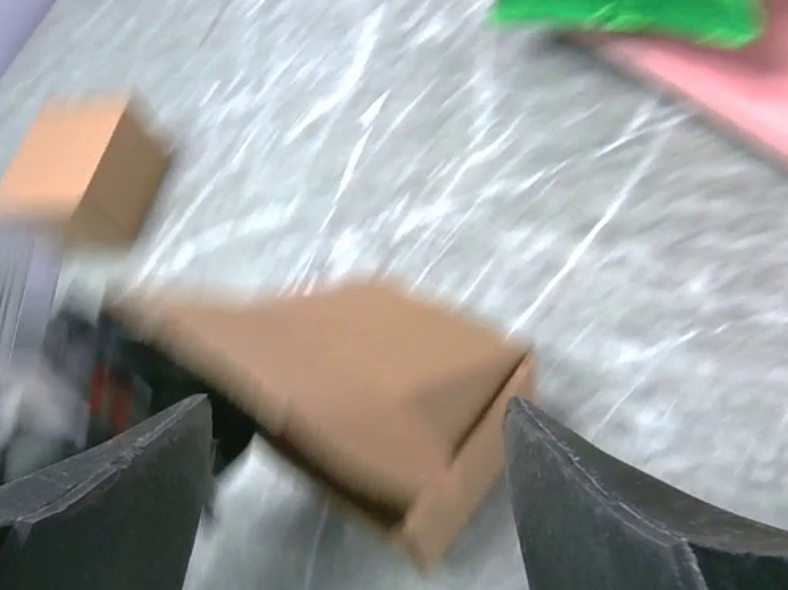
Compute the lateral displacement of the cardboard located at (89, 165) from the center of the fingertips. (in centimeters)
Estimate: 22.1 cm left.

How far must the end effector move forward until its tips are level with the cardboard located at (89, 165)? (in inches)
12.8 in forward.

